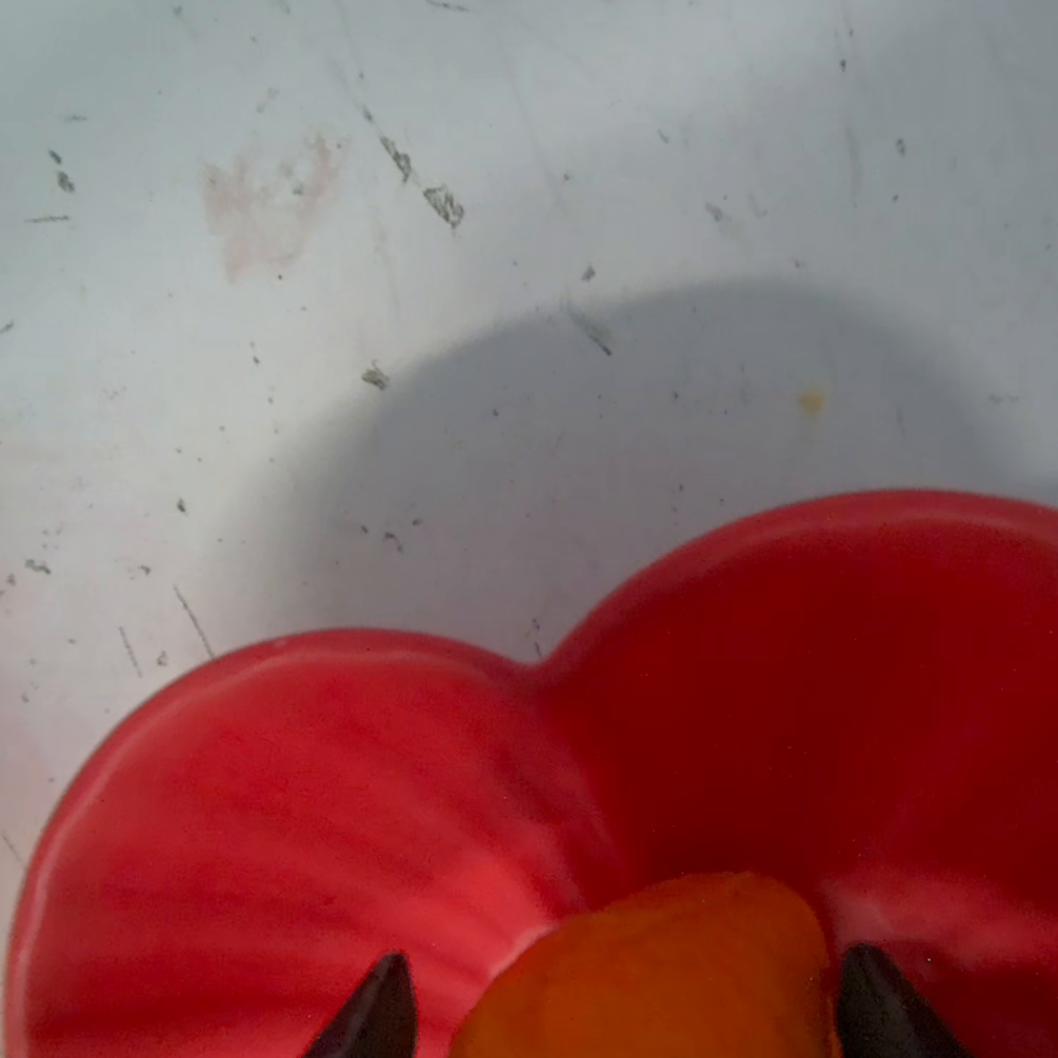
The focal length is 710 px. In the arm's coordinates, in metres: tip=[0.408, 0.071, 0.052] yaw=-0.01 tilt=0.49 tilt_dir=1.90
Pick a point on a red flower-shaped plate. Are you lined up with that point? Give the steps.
Red flower-shaped plate: at (960, 686)
Going straight down, the gripper lands at: (639, 894)
Error right in the picture ≈ 0.044 m
Error up in the picture ≈ 0.037 m
Picture right, in the arm's axes = (cos(yaw), sin(yaw)) = (cos(-0.01), sin(-0.01)) = (1.000, -0.010)
Picture up, in the arm's axes = (-sin(yaw), cos(yaw)) = (0.010, 1.000)
Move = error right × picture right + error up × picture up = 0.044 × (1.000, -0.010) + 0.037 × (0.010, 1.000) = (0.044, 0.037) m
Goal = tip + move = (0.408, 0.071) + (0.044, 0.037) = (0.452, 0.108) m
Distance to move = √(0.044² + 0.037²) = 0.057 m
Lined up (within 0.02 m)? 0.057 ≥ 0.02, so no
